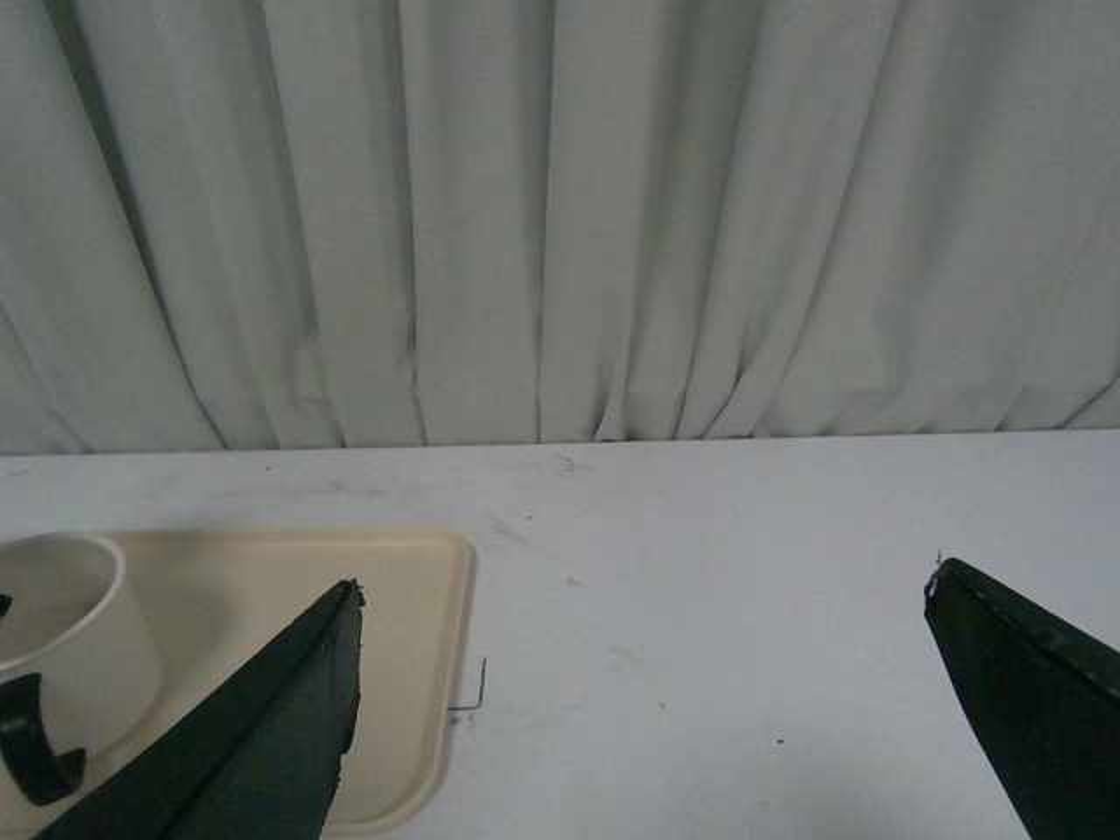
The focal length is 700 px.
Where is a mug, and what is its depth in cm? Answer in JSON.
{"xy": [79, 660], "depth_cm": 31.1}
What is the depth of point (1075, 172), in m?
0.475
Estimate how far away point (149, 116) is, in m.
0.449
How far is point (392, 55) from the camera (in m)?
0.430
